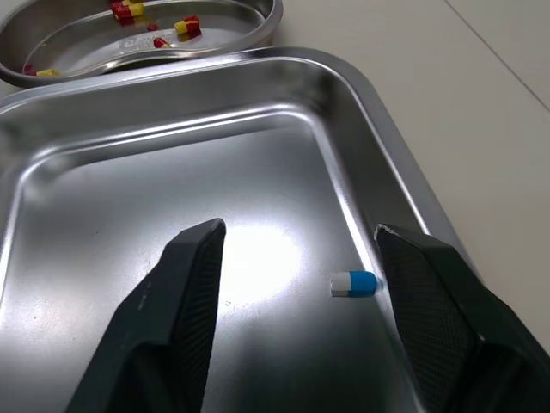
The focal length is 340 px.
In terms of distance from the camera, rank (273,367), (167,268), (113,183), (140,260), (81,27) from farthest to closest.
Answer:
(81,27), (113,183), (140,260), (273,367), (167,268)

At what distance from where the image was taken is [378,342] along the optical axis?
130 millimetres

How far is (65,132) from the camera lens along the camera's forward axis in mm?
181

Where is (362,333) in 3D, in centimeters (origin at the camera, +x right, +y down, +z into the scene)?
(3.4, 4.9, 13.2)

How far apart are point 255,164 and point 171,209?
0.049 m

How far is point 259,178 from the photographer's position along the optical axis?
0.175 meters

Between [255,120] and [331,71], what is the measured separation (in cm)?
5.0

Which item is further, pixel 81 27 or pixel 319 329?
pixel 81 27

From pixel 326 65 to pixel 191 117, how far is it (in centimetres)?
8.1

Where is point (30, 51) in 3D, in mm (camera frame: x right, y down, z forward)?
(-168, -107, 227)

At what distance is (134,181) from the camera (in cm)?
17.6

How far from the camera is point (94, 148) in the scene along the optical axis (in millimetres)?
187

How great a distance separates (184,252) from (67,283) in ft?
0.336

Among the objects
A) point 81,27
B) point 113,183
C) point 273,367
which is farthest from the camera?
point 81,27

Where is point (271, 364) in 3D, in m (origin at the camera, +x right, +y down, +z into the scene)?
(-0.002, 0.059, 0.127)

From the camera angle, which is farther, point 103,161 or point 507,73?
point 507,73

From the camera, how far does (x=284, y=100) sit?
195 mm

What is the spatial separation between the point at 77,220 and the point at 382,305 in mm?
147

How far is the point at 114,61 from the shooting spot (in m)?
0.206

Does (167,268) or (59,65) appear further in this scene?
(59,65)

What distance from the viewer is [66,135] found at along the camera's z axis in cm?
18.2

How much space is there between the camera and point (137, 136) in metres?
0.190

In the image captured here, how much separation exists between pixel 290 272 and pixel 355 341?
0.038m
